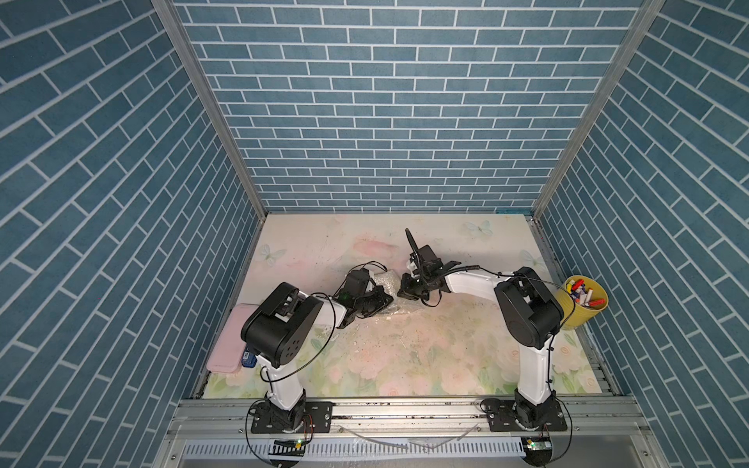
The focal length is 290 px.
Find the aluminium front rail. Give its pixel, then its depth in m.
(192, 417), 0.761 m
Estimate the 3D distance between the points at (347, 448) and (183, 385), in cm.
48.7
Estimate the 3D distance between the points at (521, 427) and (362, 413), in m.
0.410
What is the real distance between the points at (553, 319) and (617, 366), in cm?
51.5
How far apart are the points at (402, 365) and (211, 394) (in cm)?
53.5
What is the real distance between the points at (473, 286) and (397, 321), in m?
0.359
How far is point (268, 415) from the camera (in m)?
0.751
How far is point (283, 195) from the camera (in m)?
1.210
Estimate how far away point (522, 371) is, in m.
0.630
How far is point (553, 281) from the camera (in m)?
1.036
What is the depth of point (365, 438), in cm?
72.4
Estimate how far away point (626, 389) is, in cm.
80.9
